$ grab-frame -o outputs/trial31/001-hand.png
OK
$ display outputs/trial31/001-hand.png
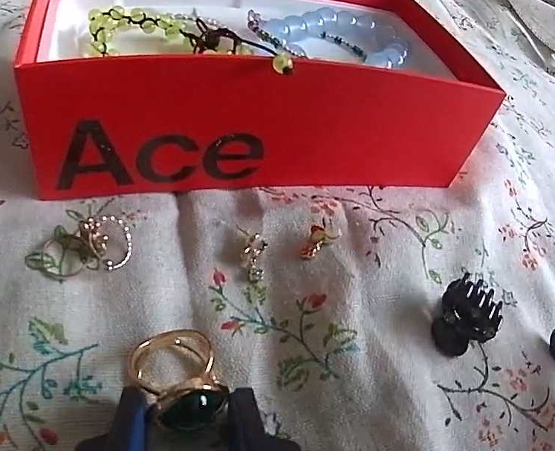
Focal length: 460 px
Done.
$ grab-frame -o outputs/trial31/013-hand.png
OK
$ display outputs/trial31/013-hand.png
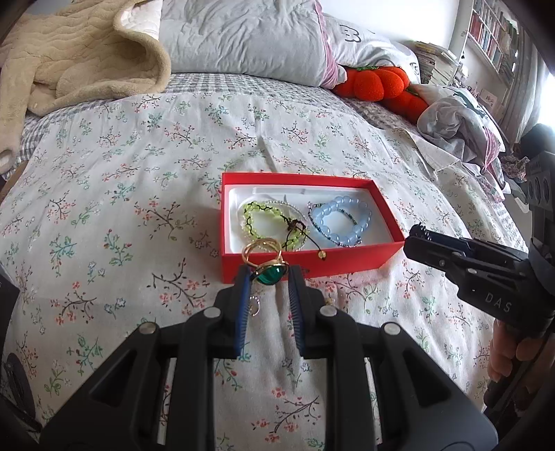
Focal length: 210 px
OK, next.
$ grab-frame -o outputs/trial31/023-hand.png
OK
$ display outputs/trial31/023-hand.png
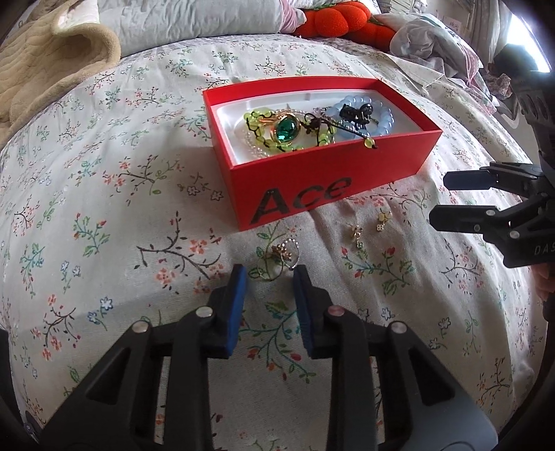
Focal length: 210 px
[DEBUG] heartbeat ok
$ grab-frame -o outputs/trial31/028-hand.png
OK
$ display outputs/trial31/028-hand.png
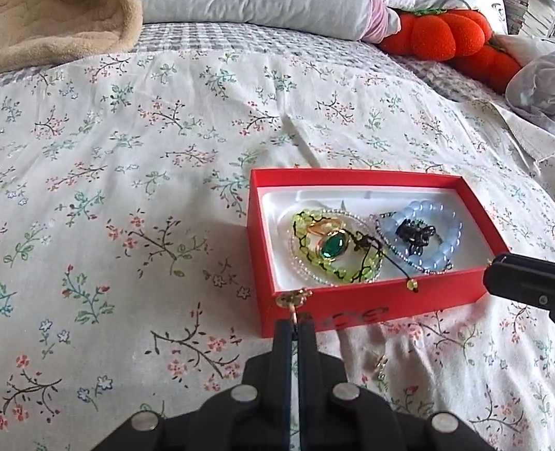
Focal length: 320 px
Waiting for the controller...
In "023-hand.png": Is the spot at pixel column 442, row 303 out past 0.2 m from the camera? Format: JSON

{"result": false}

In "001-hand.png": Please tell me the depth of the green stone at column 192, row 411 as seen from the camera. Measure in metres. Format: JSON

{"result_m": 0.105}

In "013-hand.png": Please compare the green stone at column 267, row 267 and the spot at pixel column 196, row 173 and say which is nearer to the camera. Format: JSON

{"result": "green stone at column 267, row 267"}

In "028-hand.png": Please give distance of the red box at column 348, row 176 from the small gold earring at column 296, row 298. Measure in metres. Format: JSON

{"result_m": 0.116}

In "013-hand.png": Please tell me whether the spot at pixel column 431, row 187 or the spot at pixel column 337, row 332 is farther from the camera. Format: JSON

{"result": "spot at pixel column 431, row 187"}

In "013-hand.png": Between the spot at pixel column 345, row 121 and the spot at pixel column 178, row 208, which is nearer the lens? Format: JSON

{"result": "spot at pixel column 178, row 208"}

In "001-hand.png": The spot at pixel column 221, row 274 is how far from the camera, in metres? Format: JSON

{"result_m": 0.147}

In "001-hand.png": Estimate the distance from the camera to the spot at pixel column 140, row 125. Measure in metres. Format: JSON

{"result_m": 0.135}

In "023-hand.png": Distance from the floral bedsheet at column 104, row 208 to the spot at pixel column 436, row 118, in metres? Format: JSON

{"result_m": 0.496}

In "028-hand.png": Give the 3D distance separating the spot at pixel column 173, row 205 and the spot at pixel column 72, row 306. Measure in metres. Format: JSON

{"result_m": 0.112}

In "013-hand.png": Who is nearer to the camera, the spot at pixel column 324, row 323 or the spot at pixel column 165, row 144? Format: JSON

{"result": "spot at pixel column 324, row 323"}

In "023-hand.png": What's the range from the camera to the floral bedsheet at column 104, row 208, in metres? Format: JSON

{"result_m": 0.132}

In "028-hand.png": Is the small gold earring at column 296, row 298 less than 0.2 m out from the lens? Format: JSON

{"result": true}

